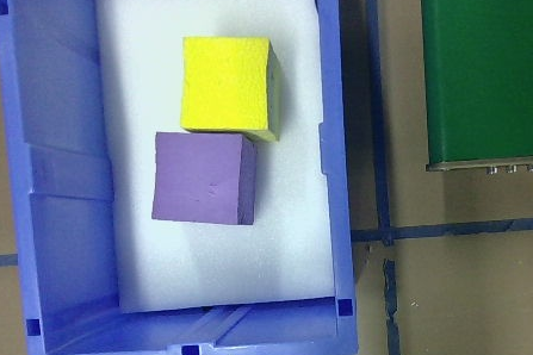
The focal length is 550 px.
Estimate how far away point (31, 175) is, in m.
0.335
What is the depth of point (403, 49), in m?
0.449
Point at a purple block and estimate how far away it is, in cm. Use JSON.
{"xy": [203, 179], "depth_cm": 37.0}
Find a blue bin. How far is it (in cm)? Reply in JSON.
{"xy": [60, 211], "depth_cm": 36.6}
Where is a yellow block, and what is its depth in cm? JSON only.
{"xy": [228, 82], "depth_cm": 36.5}
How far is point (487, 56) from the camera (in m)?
0.380
